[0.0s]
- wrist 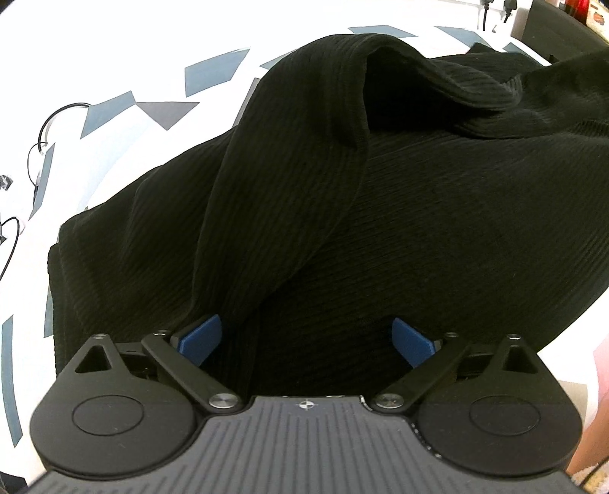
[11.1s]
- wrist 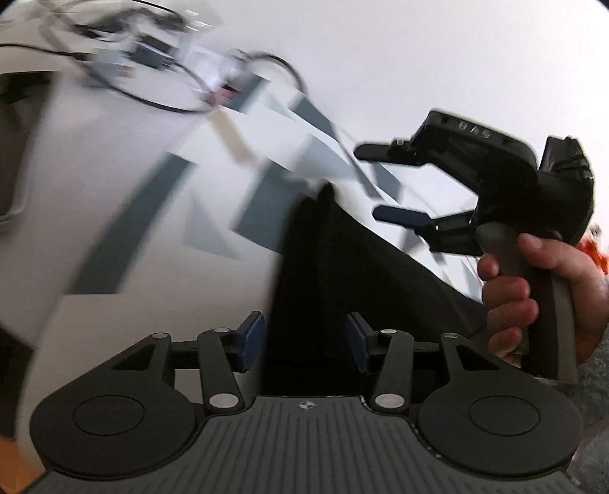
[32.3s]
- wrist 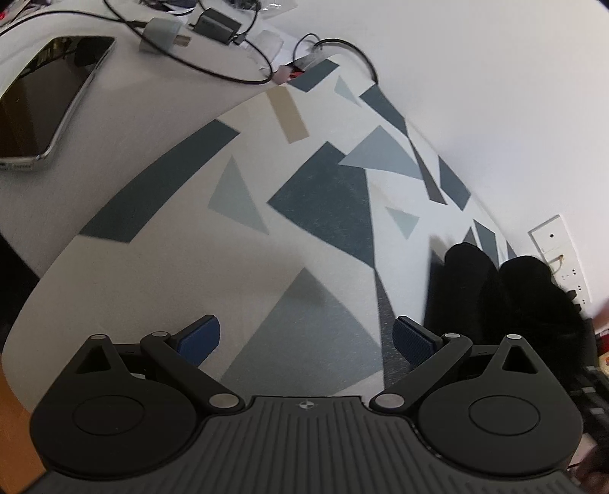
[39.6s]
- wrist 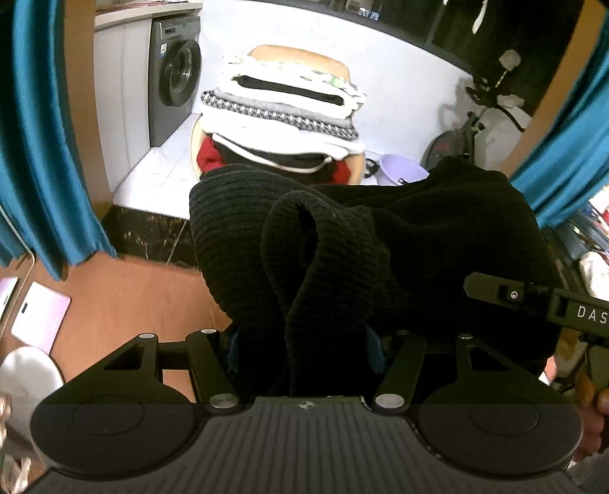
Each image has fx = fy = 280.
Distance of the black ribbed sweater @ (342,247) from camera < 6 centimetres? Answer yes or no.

no

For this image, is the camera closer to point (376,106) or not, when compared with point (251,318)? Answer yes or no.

no

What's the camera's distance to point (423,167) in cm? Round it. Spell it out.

two hundred twelve centimetres

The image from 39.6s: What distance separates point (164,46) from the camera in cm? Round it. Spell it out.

one hundred nineteen centimetres

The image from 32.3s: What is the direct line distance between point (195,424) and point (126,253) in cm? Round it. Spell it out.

thirteen centimetres

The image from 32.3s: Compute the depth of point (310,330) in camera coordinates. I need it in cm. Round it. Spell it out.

twenty centimetres

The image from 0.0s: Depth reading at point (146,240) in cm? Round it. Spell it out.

fifteen centimetres

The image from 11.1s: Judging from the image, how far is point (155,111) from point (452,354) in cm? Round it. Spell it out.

thirty centimetres

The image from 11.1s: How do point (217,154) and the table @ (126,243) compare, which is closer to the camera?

the table @ (126,243)

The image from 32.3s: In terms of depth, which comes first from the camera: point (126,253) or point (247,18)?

point (126,253)

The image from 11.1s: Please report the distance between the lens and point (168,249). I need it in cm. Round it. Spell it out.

eighteen centimetres

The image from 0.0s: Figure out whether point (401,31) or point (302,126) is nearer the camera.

point (302,126)

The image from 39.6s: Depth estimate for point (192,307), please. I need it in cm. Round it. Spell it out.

one hundred two centimetres

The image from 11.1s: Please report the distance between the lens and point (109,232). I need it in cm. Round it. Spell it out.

fifteen centimetres

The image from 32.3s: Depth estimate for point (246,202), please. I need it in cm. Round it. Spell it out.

twenty-one centimetres

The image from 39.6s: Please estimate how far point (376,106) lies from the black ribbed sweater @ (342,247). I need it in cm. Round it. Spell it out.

two hundred twenty-four centimetres

